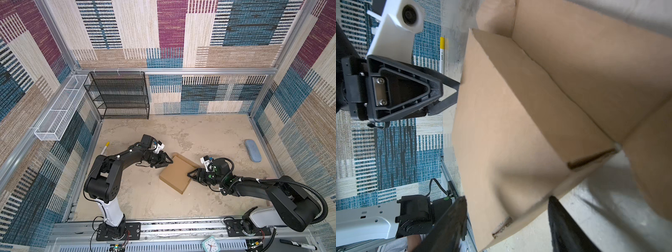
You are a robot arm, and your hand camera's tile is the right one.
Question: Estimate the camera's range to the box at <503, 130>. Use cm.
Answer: Estimated at 9.6 cm.

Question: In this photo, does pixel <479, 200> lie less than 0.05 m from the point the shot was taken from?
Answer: No.

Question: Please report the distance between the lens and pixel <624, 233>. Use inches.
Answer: It's roughly 3.2 in from the lens.

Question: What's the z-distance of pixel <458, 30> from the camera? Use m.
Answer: Its depth is about 0.356 m.

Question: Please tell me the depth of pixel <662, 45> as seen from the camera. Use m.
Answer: 0.063 m.

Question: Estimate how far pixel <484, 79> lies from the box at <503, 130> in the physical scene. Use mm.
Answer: I get 46 mm.

